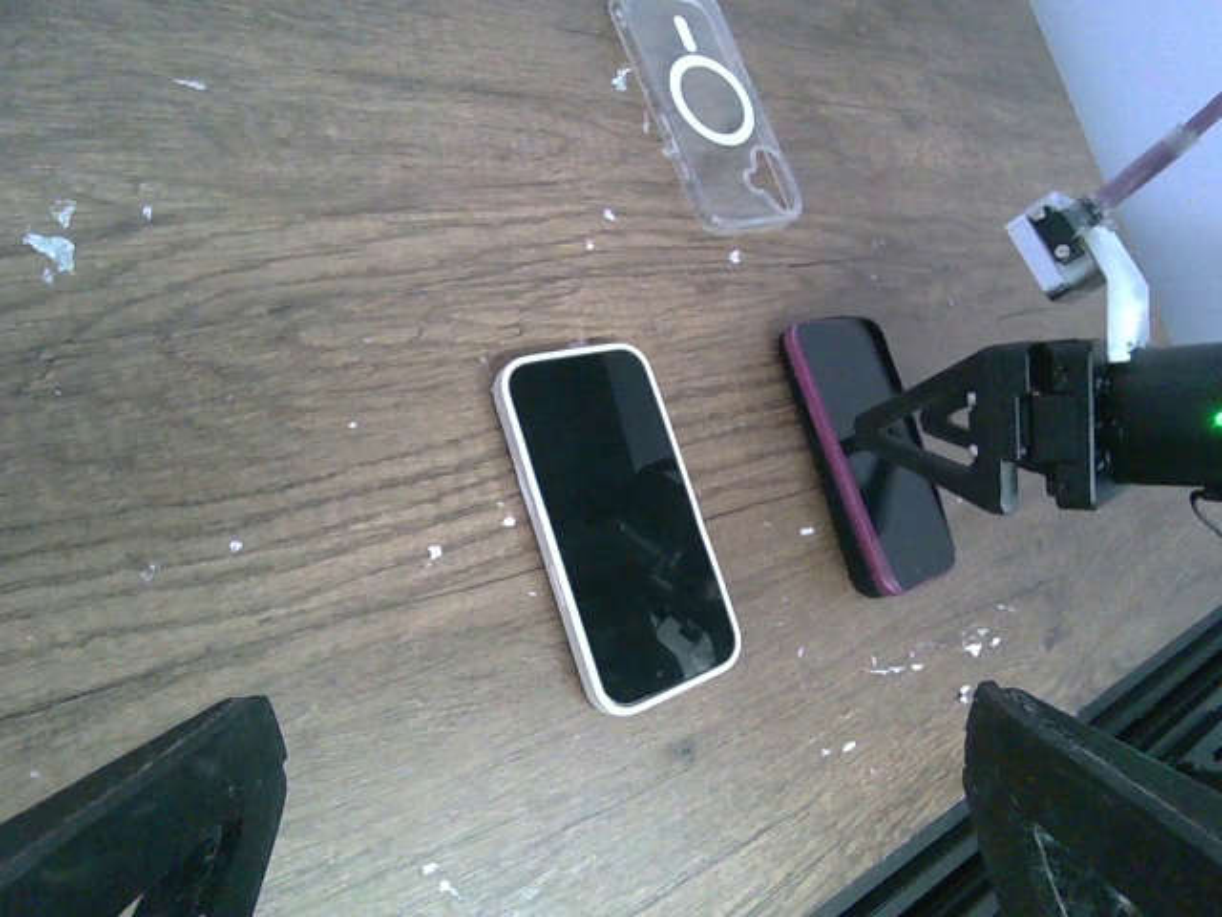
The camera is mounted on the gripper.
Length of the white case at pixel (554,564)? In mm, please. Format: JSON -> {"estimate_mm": 152}
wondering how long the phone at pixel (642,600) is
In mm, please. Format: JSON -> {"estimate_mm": 151}
